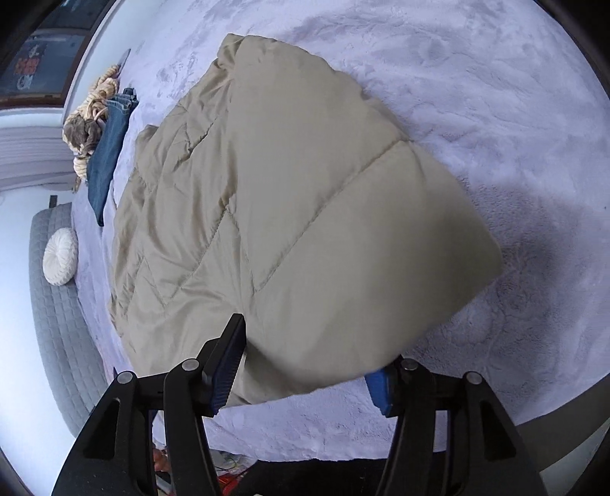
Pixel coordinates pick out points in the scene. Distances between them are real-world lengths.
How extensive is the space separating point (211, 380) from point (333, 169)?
10.7 centimetres

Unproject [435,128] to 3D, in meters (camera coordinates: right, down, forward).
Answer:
(0.086, -0.082, 0.111)

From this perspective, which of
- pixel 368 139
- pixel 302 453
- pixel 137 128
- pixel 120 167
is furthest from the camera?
pixel 120 167

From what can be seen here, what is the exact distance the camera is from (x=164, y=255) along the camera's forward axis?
9.41 inches

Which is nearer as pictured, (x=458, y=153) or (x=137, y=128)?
(x=458, y=153)

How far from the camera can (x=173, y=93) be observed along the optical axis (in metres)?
0.278

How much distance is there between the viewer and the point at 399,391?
0.066m

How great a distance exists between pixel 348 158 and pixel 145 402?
0.137 m

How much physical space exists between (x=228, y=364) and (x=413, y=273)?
3.25 inches

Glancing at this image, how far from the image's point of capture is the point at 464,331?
0.353ft

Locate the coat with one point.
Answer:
(266, 213)

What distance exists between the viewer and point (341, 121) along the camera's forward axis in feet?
0.348

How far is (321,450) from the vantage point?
18.0 cm

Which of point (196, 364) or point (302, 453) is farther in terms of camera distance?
point (302, 453)

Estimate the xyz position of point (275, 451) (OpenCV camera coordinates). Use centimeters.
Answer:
(-2.7, 23.3, 21.3)

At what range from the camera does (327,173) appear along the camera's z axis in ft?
0.362

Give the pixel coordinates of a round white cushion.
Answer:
(59, 255)

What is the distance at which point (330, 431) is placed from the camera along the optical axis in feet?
0.561

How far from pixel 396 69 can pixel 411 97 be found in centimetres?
2.7
